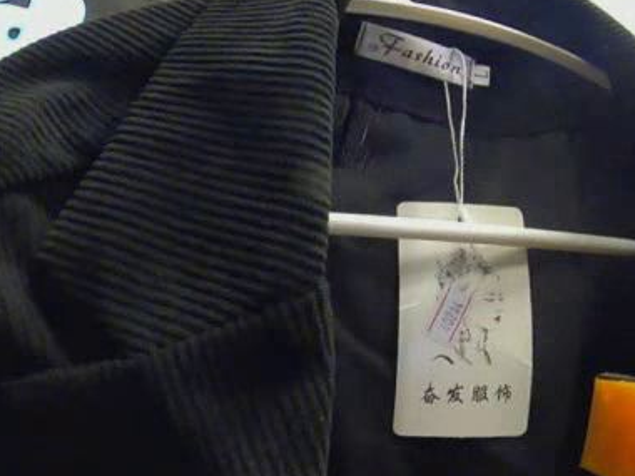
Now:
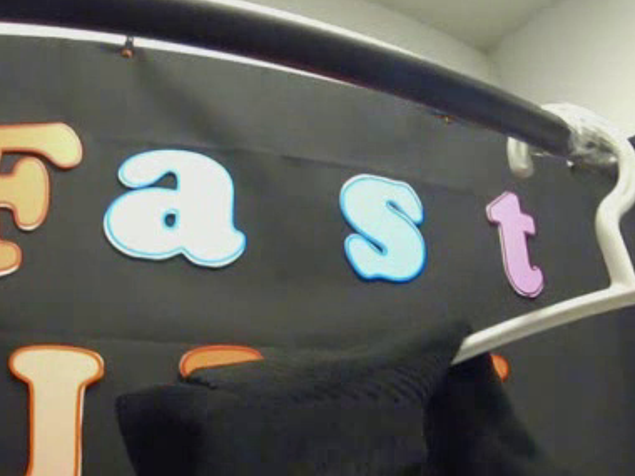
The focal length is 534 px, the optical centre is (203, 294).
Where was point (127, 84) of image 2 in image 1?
out of view
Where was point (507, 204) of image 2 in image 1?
hidden
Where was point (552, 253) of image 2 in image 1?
hidden
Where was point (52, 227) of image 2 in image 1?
out of view
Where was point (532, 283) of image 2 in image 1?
hidden
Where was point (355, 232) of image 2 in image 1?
hidden
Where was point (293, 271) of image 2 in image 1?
hidden
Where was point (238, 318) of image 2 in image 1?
hidden
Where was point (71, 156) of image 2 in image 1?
out of view
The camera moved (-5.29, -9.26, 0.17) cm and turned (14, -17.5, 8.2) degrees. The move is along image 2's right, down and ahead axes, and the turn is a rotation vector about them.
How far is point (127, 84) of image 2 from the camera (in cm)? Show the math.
Match in image 1: out of view, so can't triangulate
Estimated depth ≈ 92.8 cm
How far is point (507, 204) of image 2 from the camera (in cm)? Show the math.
Match in image 1: hidden, so can't triangulate
Estimated depth ≈ 91.2 cm
